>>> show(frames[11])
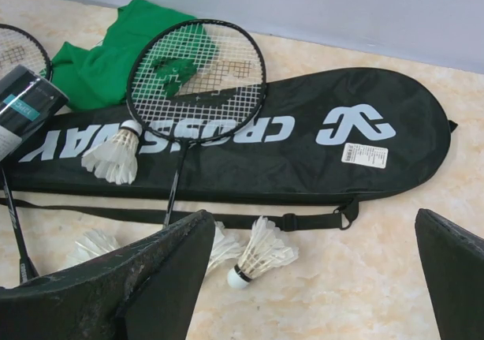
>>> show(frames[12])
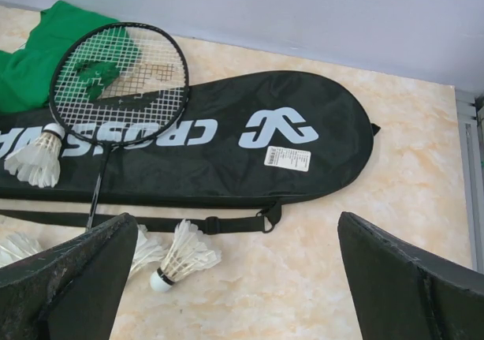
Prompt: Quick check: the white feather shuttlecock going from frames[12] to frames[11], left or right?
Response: Right.

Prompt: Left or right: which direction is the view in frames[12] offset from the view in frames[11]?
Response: Right.

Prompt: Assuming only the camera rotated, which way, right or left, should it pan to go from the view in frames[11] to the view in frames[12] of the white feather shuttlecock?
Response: Right.

